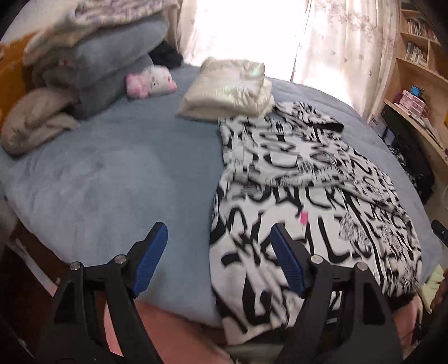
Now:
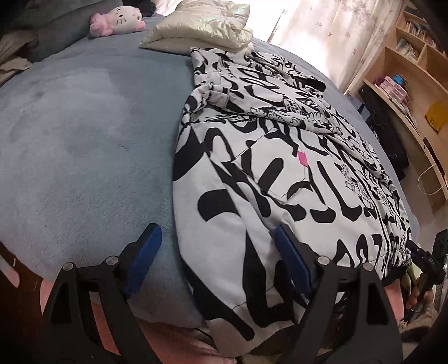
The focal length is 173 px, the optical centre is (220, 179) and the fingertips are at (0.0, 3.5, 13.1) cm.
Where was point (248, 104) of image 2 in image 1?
[264, 178]
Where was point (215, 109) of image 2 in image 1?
[239, 184]
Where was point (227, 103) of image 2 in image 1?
[247, 180]
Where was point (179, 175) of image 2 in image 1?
[212, 246]
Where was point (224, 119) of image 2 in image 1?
[245, 195]
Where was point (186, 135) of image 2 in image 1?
[216, 221]
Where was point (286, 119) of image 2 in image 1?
[295, 184]
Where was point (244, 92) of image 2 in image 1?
[262, 164]
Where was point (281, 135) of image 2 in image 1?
[290, 199]
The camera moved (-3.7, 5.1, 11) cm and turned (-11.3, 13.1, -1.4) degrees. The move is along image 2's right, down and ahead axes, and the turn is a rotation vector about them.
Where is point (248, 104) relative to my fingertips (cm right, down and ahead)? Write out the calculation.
Same point in image 1: (264, 178)
Lens distortion: too large to triangulate
Depth by eye ≈ 27.4 cm
Right of the camera ≈ 4.9 cm
Down from the camera ≈ -12.8 cm
Offset = (right, down, depth) − fingertips = (4.9, -12.8, 27.4) − (0.0, 3.5, 13.1) = (4.9, -16.3, 14.3) cm
Would the fingertips close on that exact spot? no
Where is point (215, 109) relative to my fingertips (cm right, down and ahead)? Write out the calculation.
Same point in image 1: (239, 184)
Lens distortion: too large to triangulate
Depth by eye ≈ 24.7 cm
Right of the camera ≈ -0.7 cm
Down from the camera ≈ -10.5 cm
Offset = (right, down, depth) − fingertips = (-0.7, -10.5, 24.7) − (0.0, 3.5, 13.1) = (-0.7, -14.0, 11.6) cm
Would the fingertips close on that exact spot? no
